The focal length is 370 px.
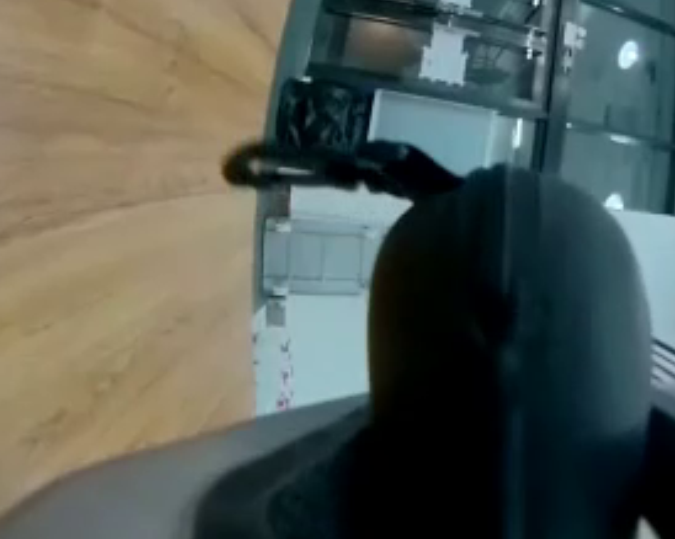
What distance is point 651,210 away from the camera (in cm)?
300.3

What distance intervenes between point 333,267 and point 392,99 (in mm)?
1631

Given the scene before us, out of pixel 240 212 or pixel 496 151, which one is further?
pixel 496 151

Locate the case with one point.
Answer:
(513, 372)

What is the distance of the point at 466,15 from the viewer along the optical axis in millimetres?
2949

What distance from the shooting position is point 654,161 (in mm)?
2870

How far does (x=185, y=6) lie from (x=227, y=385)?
0.651 metres

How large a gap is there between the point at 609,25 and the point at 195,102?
13.946 ft

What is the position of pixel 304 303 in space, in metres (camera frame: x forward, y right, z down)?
(3.393, -0.285, 0.292)

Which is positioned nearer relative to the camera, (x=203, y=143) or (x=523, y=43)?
(x=203, y=143)

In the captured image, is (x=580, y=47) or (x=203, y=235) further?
(x=580, y=47)

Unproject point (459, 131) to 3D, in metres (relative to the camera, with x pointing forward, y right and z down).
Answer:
(3.263, 1.088, -1.318)

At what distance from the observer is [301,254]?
327.0cm

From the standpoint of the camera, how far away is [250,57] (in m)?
0.666

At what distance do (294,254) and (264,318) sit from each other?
0.606m

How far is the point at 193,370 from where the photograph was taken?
0.641m

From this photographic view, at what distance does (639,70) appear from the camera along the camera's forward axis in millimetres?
2662

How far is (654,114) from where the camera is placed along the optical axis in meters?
2.743
